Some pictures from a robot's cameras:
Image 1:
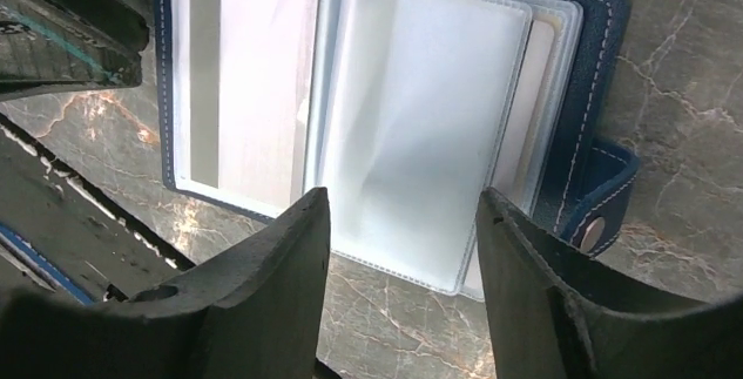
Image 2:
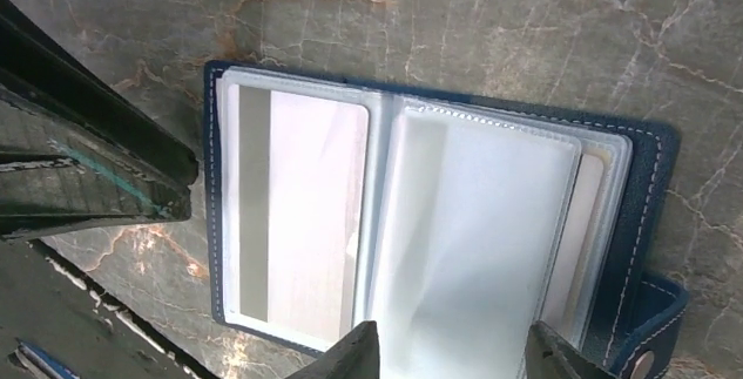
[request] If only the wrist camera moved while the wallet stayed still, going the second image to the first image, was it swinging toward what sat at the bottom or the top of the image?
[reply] the bottom
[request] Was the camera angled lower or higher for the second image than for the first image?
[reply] higher
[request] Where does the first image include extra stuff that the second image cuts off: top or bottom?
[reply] bottom
